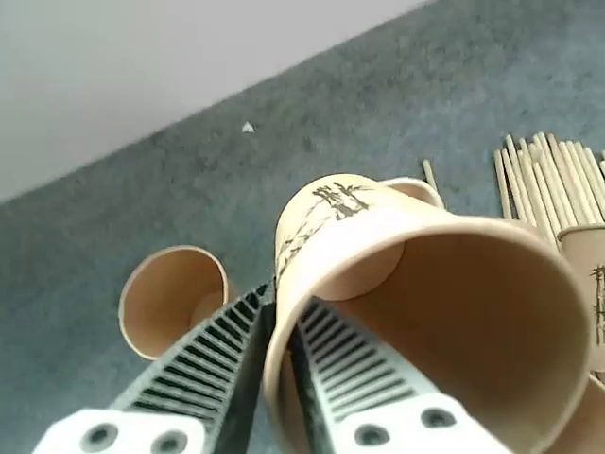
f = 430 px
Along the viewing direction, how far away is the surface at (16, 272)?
42.0cm
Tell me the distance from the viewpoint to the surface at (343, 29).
45.1cm
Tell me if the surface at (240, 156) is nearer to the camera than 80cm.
yes
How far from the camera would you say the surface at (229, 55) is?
42.2cm
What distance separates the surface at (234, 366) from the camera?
9.7cm
